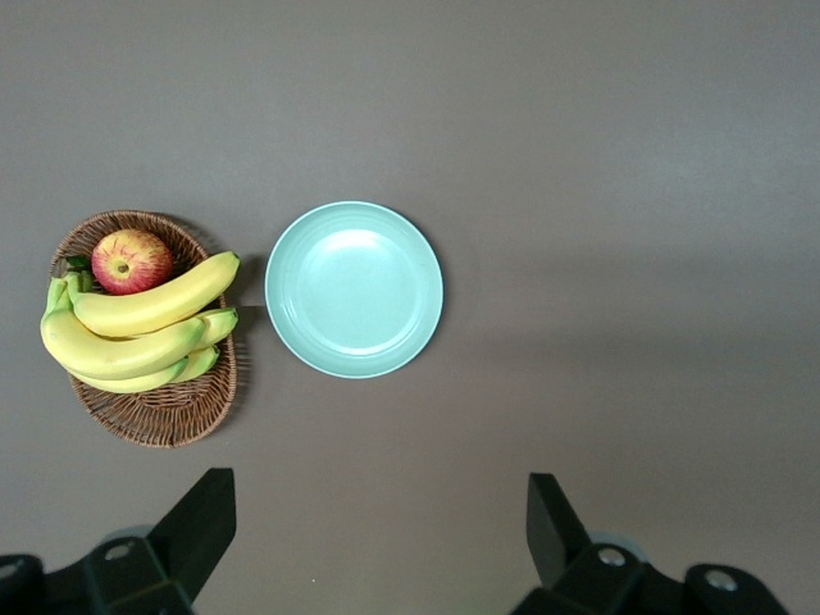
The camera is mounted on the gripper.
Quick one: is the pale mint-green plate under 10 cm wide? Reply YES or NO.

NO

